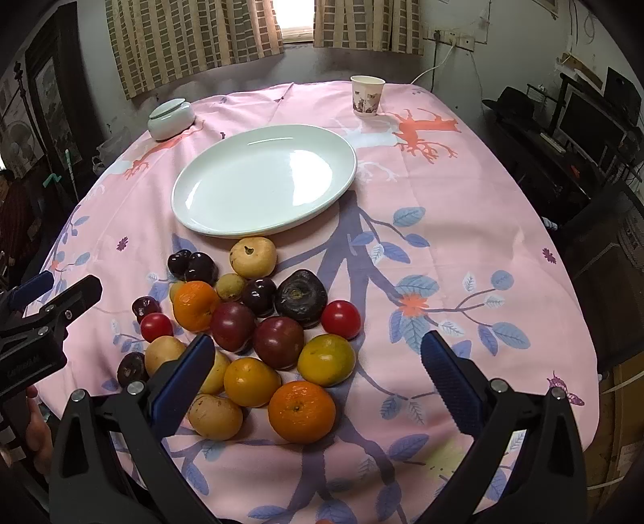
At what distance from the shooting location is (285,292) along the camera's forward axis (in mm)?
207

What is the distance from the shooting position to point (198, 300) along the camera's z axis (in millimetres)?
188

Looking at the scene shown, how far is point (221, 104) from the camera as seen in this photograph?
0.597 metres

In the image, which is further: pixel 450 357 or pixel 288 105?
pixel 288 105

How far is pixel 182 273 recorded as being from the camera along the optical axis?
234 mm

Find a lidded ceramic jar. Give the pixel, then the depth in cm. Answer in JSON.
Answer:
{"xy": [170, 120], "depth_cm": 47.1}

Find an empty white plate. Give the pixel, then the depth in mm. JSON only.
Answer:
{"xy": [264, 179], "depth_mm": 327}

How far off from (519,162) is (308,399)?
114.8 centimetres

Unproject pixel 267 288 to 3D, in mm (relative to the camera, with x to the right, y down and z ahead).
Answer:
(-44, 21, 210)

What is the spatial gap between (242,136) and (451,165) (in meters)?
0.346

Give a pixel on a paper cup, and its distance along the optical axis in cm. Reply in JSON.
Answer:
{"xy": [367, 96], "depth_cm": 41.3}

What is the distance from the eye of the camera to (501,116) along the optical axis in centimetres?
79.1

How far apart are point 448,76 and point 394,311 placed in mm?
1283

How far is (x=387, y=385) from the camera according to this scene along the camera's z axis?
0.171 metres

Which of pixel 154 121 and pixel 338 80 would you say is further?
pixel 338 80

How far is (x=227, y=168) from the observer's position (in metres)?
0.353

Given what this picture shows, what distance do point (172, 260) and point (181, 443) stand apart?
0.179 m

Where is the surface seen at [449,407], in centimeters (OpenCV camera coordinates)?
(5.1, 5.6, 7.5)

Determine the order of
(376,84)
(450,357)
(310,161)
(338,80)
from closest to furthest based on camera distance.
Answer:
(450,357)
(310,161)
(376,84)
(338,80)

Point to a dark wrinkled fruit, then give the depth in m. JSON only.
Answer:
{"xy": [300, 297], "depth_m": 0.203}

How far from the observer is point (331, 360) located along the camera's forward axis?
0.159 meters
